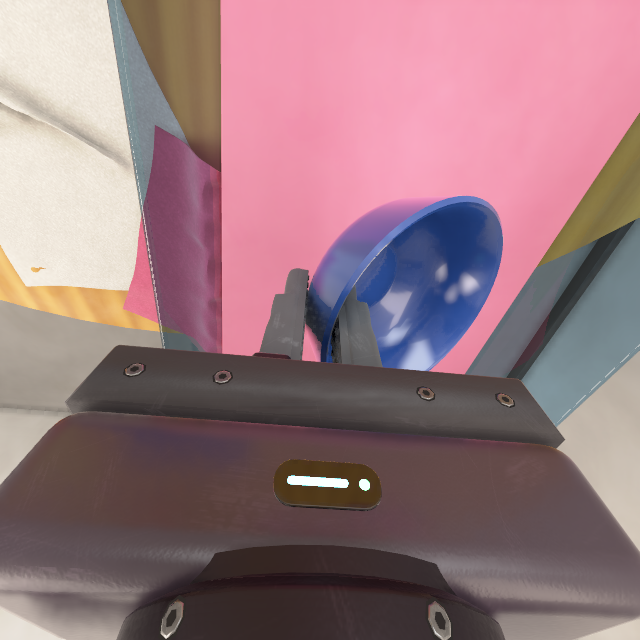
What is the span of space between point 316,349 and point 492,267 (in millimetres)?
109

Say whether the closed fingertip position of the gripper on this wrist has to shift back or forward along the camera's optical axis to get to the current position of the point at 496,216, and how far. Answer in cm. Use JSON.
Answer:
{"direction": "back", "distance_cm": 3.2}

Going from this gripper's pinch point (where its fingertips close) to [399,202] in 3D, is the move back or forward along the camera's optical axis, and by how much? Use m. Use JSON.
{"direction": "back", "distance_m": 0.040}

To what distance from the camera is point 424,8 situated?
0.635 feet

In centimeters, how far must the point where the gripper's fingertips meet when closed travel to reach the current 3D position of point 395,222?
6.5

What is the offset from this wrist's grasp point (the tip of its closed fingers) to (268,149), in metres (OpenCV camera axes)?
(-0.042, -0.122, 0.078)

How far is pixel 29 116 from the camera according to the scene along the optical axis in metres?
0.246

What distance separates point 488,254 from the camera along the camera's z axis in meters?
0.156

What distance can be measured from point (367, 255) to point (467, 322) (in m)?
0.110

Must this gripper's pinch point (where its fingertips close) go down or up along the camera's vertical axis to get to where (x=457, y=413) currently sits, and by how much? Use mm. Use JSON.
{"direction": "down", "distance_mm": 41}

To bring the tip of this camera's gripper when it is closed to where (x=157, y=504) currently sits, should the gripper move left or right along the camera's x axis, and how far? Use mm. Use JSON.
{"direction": "left", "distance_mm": 26}

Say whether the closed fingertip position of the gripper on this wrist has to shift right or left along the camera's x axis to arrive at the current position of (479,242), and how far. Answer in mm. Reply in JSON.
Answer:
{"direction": "right", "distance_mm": 84}

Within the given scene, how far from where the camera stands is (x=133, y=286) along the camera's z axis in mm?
339

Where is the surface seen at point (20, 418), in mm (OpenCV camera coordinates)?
(-1600, 526, 1557)

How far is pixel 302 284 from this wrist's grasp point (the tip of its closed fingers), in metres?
0.023

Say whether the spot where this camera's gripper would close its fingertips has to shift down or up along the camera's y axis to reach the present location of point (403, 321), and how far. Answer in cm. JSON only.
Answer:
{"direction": "down", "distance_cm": 2.0}

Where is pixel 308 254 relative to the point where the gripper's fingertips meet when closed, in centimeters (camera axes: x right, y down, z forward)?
(-1.2, -4.7, 13.1)

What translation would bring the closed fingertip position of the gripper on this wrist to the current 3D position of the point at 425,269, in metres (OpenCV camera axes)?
(0.067, -0.014, 0.023)

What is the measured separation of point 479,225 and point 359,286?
2.70 inches

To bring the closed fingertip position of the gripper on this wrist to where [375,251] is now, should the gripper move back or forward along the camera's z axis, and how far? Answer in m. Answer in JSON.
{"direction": "back", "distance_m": 0.058}
